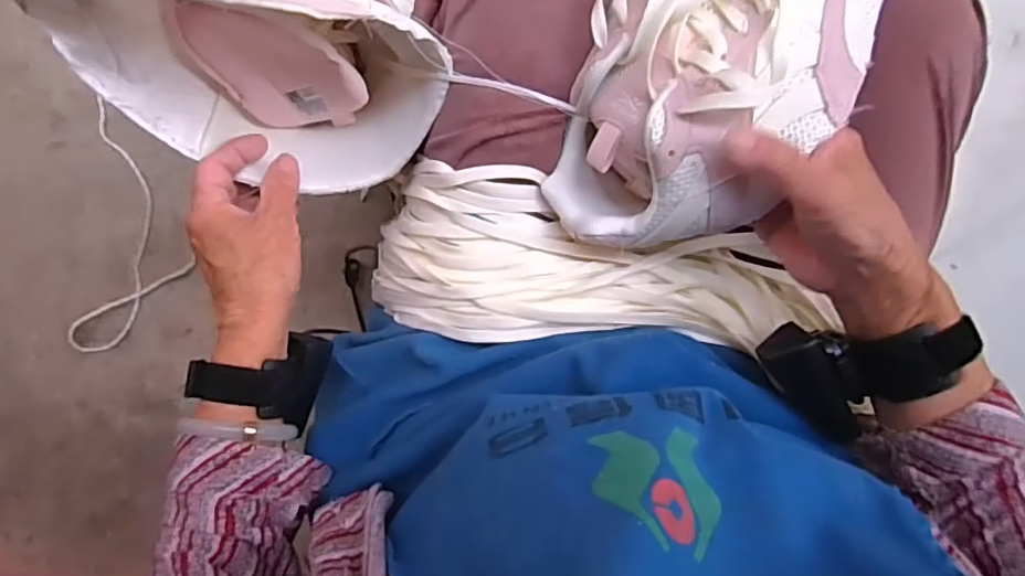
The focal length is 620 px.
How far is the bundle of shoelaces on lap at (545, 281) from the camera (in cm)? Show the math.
Edge pixels: (371, 284), (838, 317)
Physical size ≈ 30.8 cm
Apparent size = √((838 - 371)² + (317 - 284)²) = 468 px
Distance = focal length · physical size / apparent size = 620 · 30.8 / 468 = 40.8 cm
